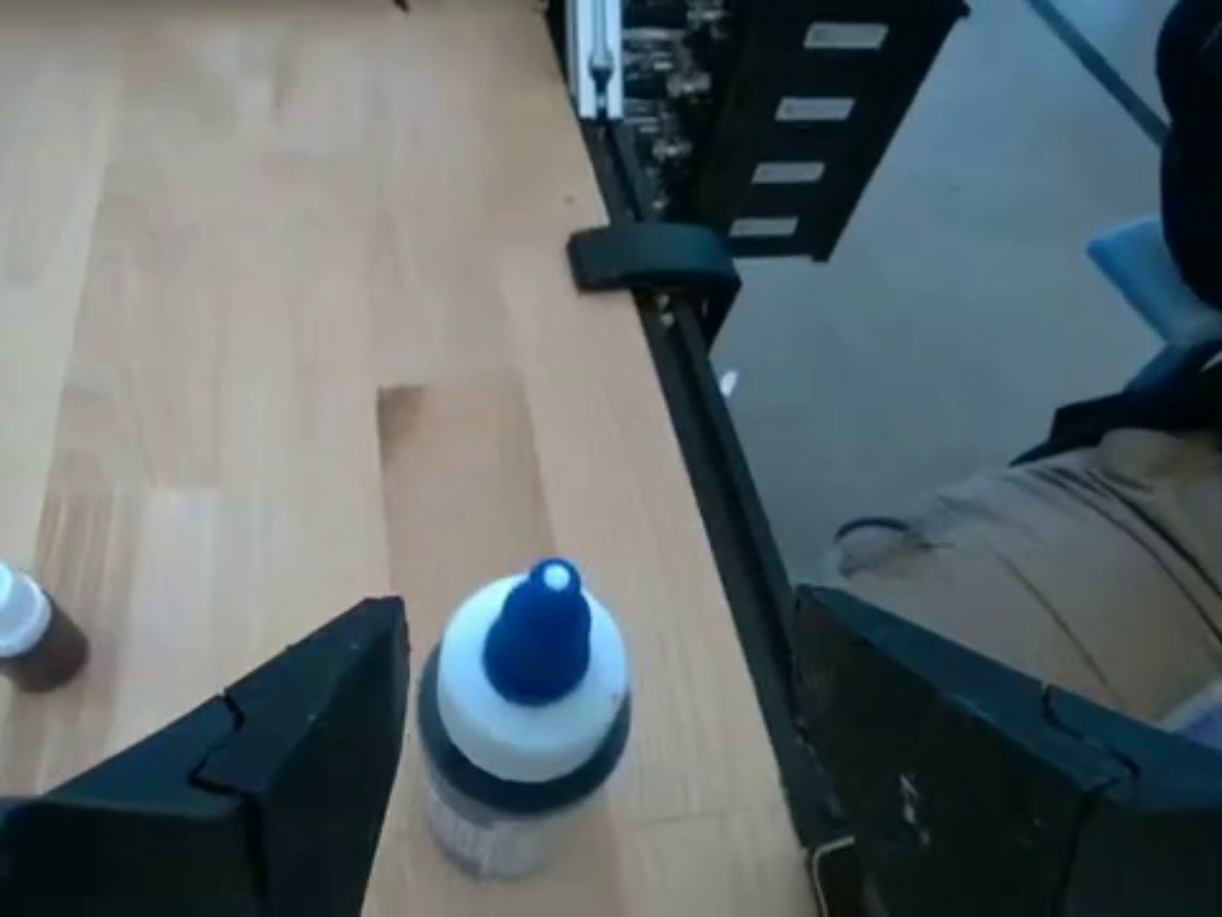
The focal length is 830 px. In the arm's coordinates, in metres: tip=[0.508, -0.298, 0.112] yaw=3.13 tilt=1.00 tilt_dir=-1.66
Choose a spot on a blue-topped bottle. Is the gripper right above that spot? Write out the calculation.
Blue-topped bottle: at (525, 676)
Where the gripper would land: (586, 630)
Offset right in the picture: about -0.009 m
Offset up in the picture: about -0.009 m
Picture right, in the arm's axes = (cos(yaw), sin(yaw)) = (cos(3.13), sin(3.13)) = (-1.000, 0.012)
Picture up, in the arm's axes = (-sin(yaw), cos(yaw)) = (-0.012, -1.000)
Move = offset right * picture right + offset up * picture up = -0.009 * (-1.000, 0.012) + (-0.009) * (-0.012, -1.000) = (0.009, 0.009) m
Target = tip + move = (0.508, -0.298) + (0.009, 0.009) = (0.517, -0.289) m
Length of the move = sqrt(0.009^2 + 0.009^2) = 0.013 m
Lined up (within 0.02 m)? 0.013 < 0.02, so yes
